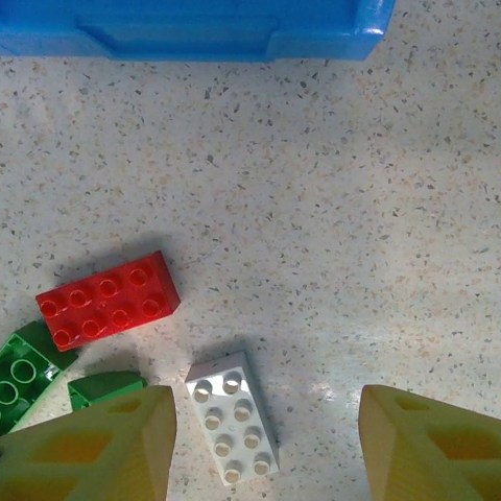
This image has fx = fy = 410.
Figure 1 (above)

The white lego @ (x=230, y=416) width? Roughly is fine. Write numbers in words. Three centimetres.
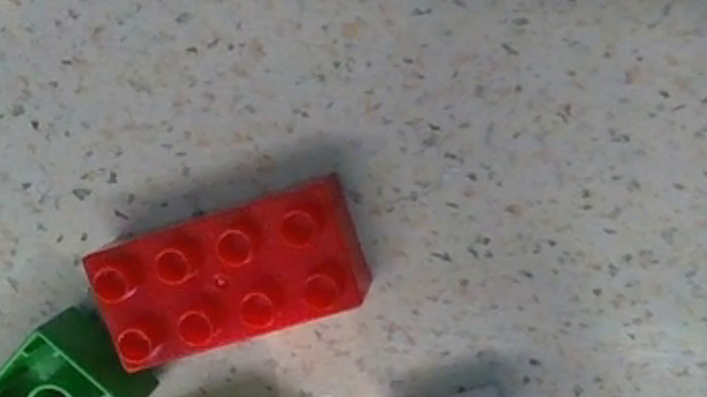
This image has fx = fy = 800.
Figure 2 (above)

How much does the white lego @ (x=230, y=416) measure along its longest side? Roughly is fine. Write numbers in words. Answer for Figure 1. Six centimetres.
